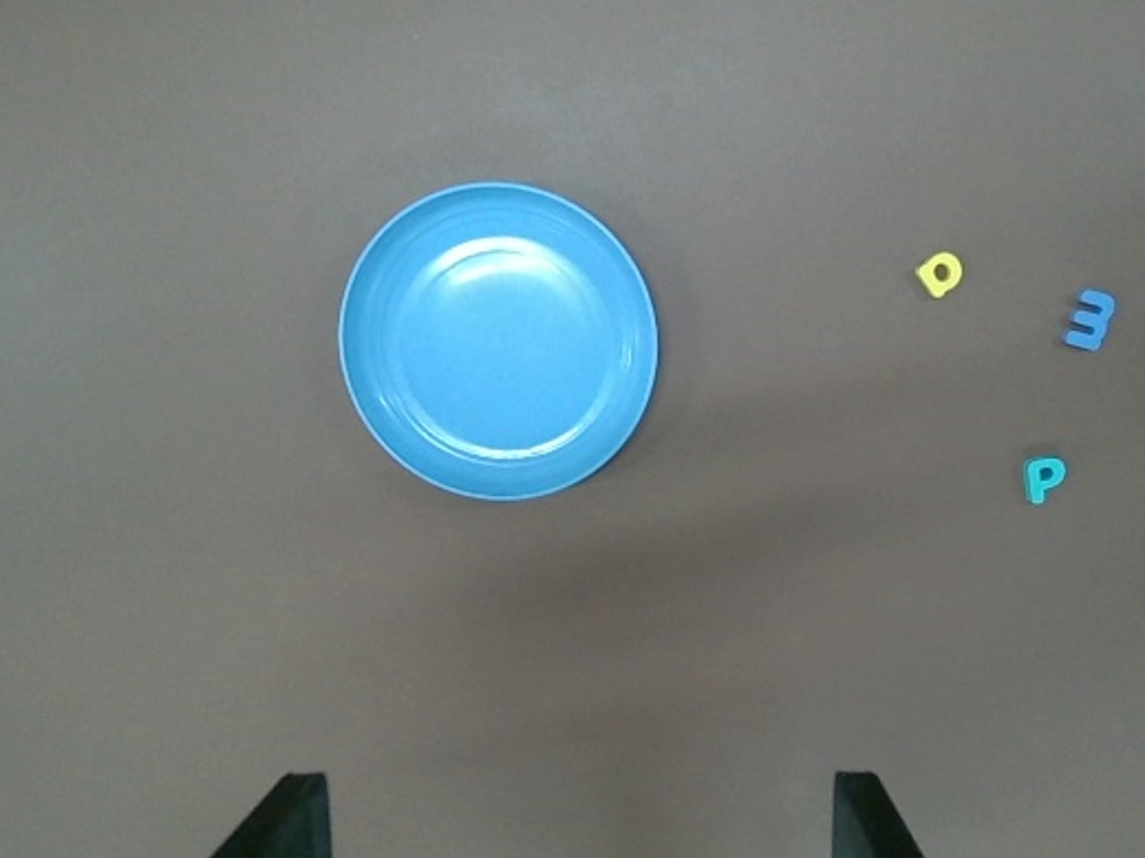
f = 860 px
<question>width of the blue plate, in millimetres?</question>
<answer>About 197 millimetres.</answer>
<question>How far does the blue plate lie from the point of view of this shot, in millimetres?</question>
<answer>About 547 millimetres.</answer>
